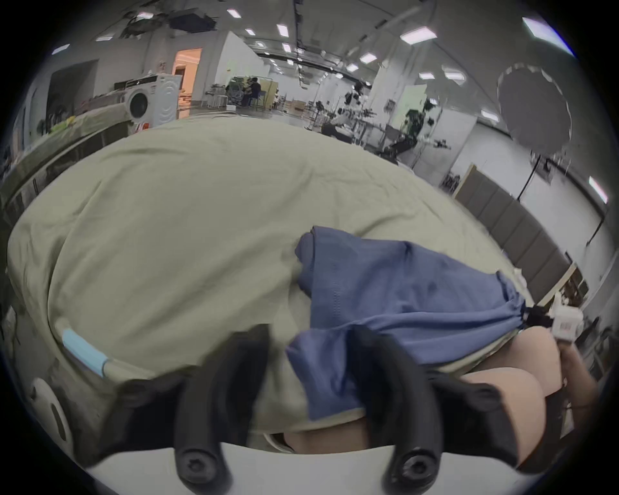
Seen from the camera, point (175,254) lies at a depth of 12.0cm.
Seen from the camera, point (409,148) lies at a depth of 235.1cm.
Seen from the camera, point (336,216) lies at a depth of 24.1cm.
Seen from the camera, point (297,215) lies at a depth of 21.2cm.
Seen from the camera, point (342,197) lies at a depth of 29.8cm.
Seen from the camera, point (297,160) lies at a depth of 37.8cm.
